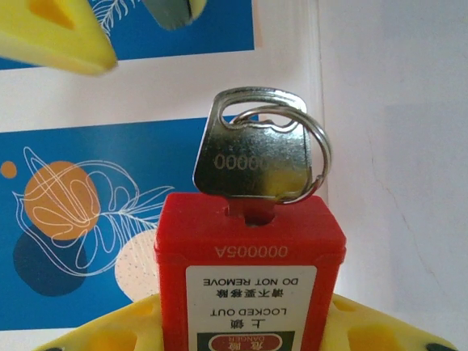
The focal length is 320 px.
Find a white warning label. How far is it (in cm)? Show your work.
Pixel: (247, 310)
Opposite edges: (187, 313), (306, 313)
Span in the image = 306 - 187 = 119 px
Actual span: about 2.7 cm
Depth = focal length * actual span / span in the image = 320 * 2.7 / 119 = 7.3 cm
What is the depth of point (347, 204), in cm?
50.0
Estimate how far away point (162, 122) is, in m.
0.531
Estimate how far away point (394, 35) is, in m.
0.313
